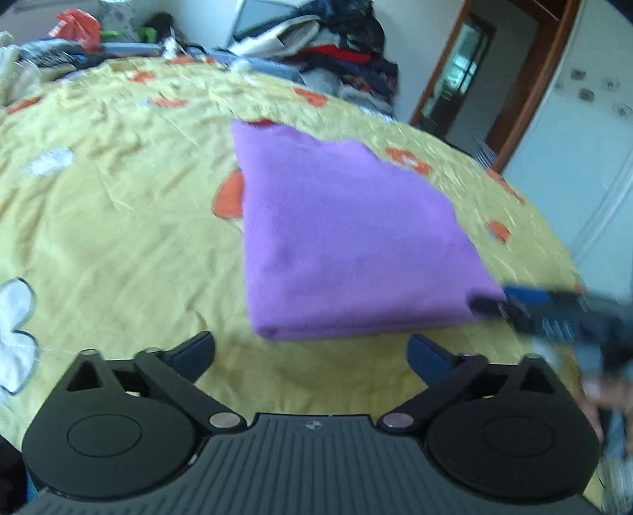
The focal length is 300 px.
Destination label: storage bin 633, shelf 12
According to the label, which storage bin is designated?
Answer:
The designated storage bin is 633.
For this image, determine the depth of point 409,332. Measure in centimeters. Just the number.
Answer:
20.8
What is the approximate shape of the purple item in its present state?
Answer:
Roughly rectangular
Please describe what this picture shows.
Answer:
A folded purple cloth lies on a yellow bedspread with a floral print, with a black gripper in the foreground and a pile of clothes in the background.
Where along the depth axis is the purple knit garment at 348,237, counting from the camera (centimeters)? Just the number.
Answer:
23.7
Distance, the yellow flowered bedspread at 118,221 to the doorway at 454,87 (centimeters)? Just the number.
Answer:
448.5
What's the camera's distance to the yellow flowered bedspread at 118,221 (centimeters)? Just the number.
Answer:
19.9
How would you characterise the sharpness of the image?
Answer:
Somewhat blurry
